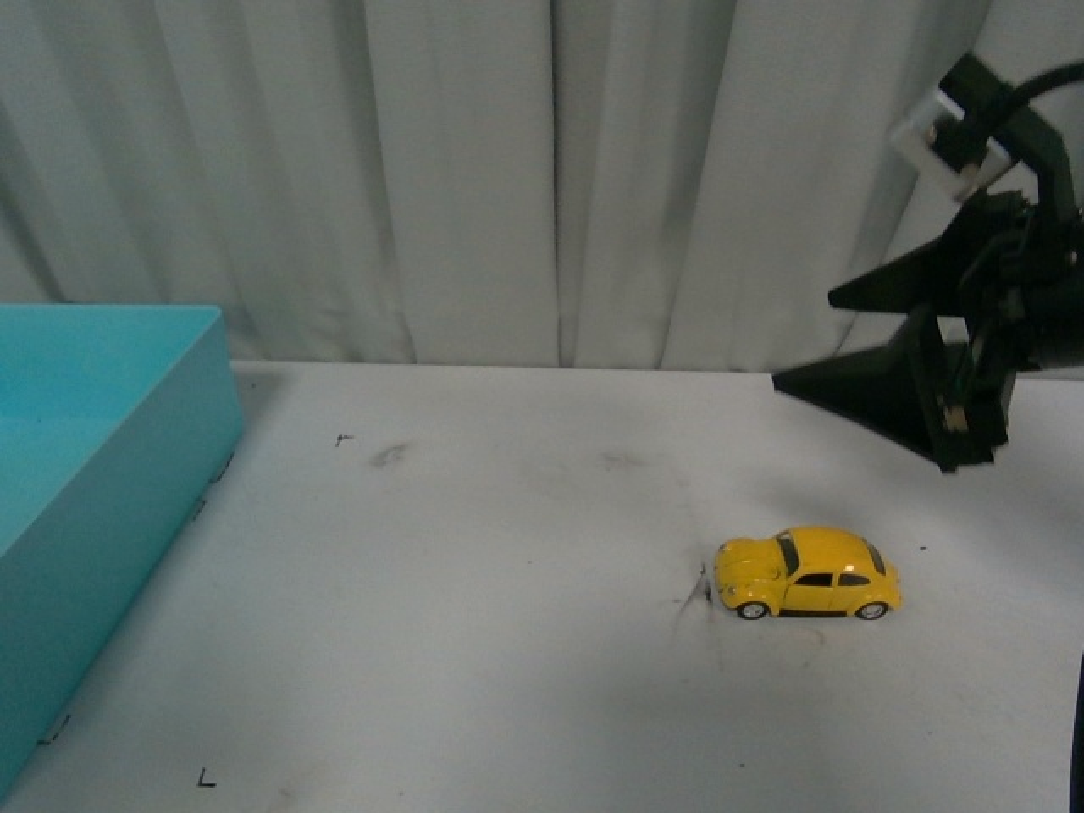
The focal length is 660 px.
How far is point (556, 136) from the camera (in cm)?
46.7
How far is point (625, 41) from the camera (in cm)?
40.7
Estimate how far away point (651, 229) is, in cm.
50.6
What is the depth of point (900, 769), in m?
0.328
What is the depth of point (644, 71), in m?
0.422
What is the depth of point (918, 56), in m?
0.429
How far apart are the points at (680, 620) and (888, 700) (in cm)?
11.2
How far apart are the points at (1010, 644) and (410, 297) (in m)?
0.468
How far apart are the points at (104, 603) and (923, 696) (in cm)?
46.2
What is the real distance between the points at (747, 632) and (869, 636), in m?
0.069
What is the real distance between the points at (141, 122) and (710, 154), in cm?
40.2
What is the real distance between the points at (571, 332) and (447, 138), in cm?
19.2
